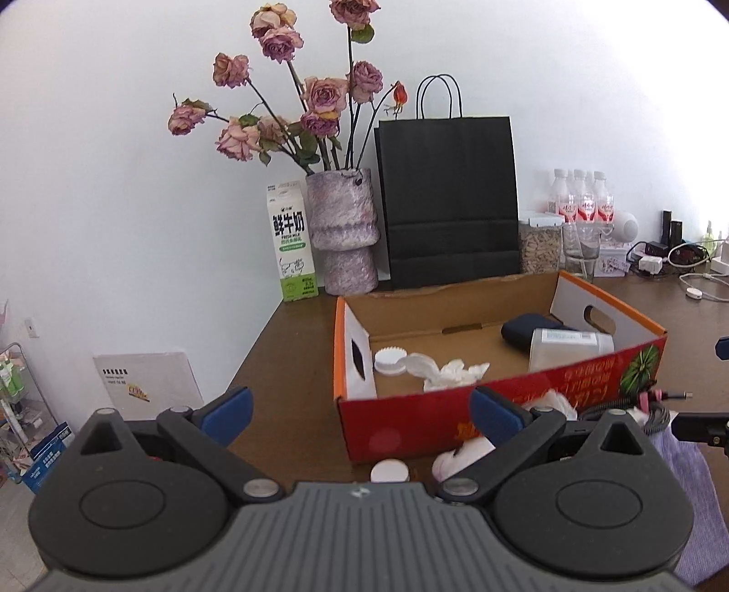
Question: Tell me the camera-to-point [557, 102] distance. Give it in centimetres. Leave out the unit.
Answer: 58.8

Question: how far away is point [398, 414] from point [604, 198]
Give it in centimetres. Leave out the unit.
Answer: 74.6

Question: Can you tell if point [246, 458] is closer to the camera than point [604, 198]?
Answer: yes

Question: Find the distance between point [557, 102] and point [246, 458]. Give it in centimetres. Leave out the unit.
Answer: 88.1

